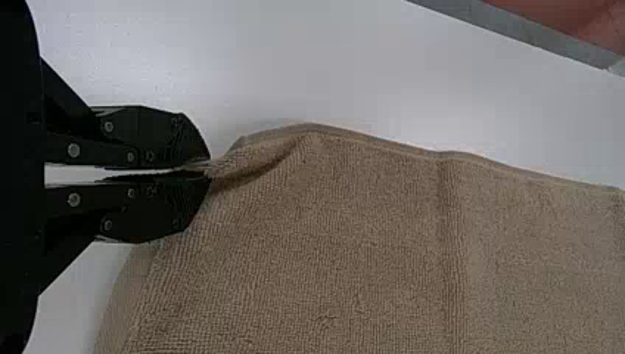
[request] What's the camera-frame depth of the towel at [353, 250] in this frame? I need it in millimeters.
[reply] 212
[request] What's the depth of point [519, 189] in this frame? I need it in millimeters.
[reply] 258
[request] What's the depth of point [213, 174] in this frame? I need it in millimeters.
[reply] 193
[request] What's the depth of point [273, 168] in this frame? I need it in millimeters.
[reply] 213
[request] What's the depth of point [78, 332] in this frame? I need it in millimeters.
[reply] 152
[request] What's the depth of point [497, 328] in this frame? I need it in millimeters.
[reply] 214
